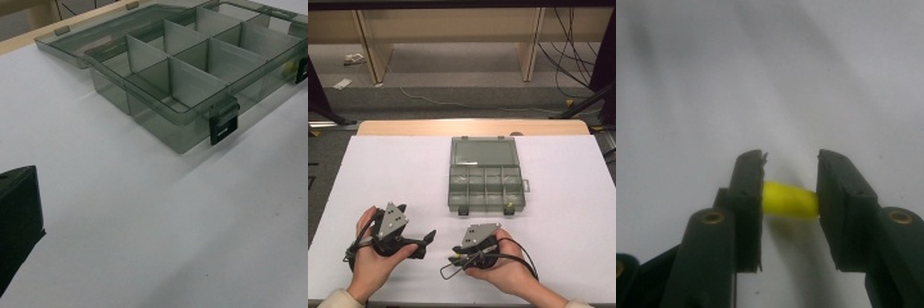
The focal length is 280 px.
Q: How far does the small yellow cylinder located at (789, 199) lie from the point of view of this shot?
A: 8.7 cm.
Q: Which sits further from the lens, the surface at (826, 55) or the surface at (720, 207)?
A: The surface at (826, 55).
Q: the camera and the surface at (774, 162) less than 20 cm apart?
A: Yes.
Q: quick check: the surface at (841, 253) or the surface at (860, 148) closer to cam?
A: The surface at (841, 253).
